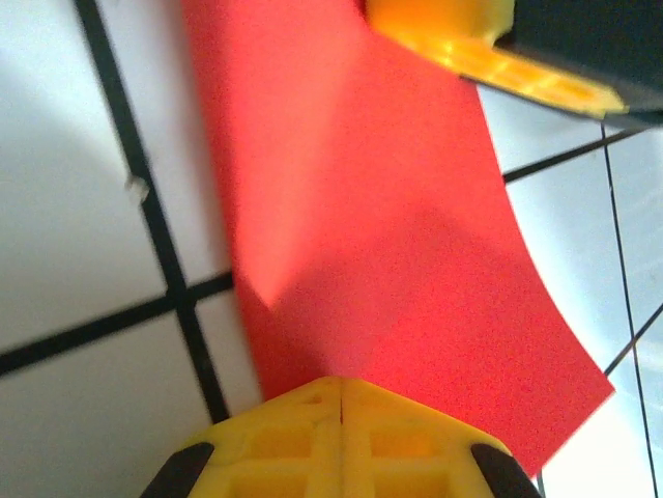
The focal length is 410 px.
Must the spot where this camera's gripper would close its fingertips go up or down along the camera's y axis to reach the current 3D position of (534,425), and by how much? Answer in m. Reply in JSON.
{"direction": "down", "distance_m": 0.026}

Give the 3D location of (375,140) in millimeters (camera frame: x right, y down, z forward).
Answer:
(12, -28, 104)

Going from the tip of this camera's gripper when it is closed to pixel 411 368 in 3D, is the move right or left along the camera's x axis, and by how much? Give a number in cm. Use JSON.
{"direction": "right", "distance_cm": 2.1}

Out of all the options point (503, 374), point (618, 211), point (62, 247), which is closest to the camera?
point (62, 247)

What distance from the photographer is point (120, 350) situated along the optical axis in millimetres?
71

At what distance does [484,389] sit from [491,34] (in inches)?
3.94

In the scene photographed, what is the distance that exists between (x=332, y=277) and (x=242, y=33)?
5.5 cm

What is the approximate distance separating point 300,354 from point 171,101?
0.06 m

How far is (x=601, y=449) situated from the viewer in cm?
18.0

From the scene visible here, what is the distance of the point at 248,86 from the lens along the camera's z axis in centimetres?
8.4

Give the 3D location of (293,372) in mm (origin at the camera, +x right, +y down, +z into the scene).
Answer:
(-8, 27, 89)

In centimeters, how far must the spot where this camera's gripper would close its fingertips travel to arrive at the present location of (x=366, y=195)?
4.9

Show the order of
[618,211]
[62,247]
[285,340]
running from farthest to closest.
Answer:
[618,211], [285,340], [62,247]

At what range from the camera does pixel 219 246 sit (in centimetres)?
8.1

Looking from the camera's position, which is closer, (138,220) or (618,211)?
(138,220)

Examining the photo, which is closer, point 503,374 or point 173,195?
point 173,195

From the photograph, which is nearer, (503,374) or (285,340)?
(285,340)

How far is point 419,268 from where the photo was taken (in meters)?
0.11

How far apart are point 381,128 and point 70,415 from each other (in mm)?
90

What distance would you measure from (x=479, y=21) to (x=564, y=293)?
123 millimetres

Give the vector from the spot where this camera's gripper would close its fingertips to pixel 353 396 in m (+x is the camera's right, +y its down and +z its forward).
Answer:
(0.003, -0.005, -0.013)

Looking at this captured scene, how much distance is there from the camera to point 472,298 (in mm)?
126

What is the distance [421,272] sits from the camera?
0.11m

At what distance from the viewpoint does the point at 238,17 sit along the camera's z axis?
3.25 inches

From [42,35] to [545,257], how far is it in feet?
0.53

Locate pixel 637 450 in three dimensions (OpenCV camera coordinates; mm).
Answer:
(155, 100, 204)

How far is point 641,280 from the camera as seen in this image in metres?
0.21
